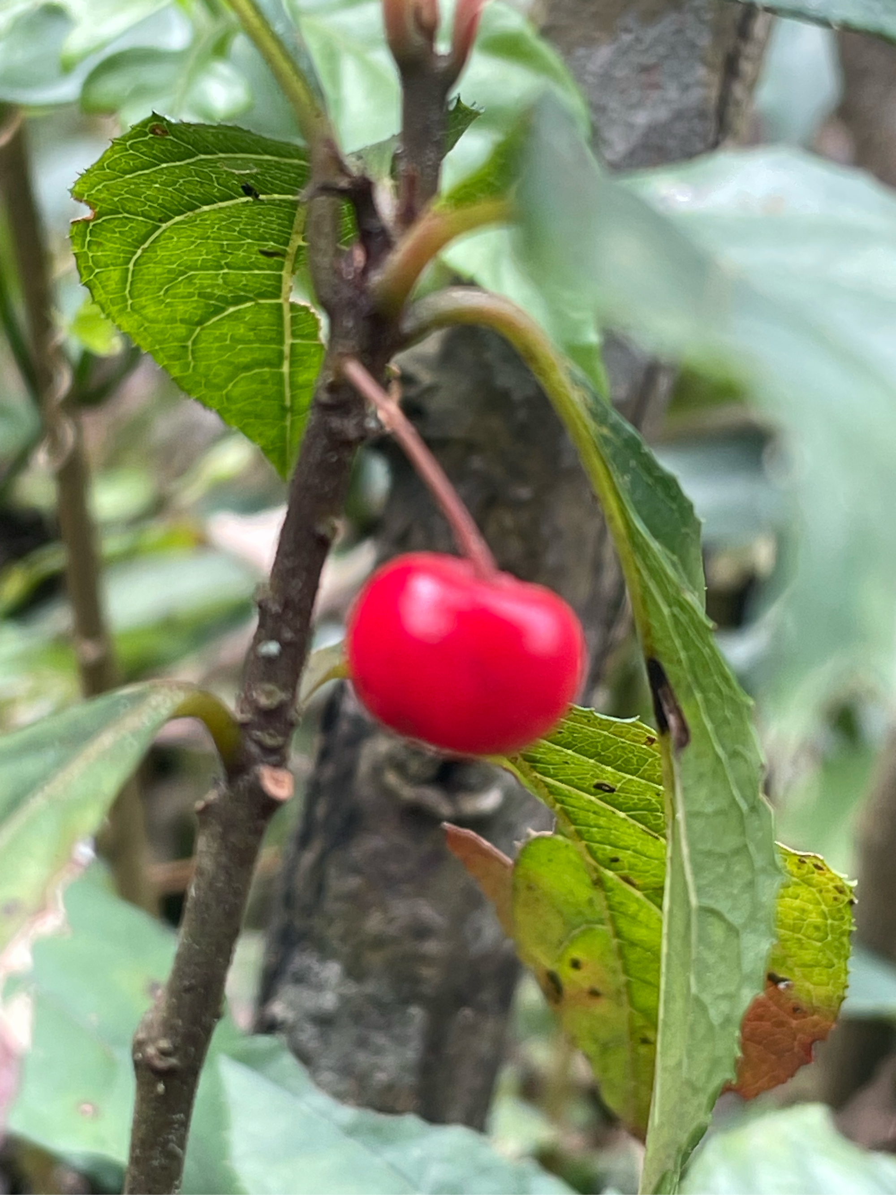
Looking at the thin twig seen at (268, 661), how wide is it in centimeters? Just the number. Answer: 0.2
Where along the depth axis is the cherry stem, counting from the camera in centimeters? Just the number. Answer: 5.4
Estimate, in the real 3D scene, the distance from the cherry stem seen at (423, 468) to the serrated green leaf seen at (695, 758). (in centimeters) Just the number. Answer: 1.7
